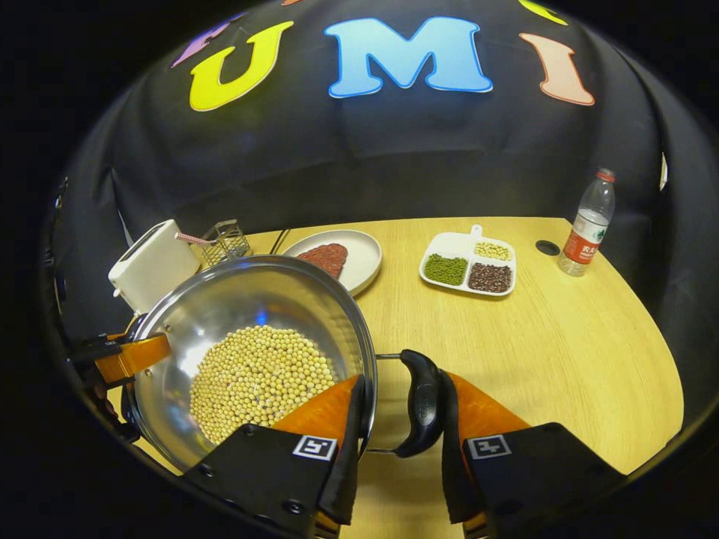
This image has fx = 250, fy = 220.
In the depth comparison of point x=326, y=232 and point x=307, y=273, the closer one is point x=307, y=273.
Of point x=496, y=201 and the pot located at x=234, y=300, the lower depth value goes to the pot located at x=234, y=300.
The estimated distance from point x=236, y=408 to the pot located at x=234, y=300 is 13 centimetres.
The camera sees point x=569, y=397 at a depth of 16 centimetres.
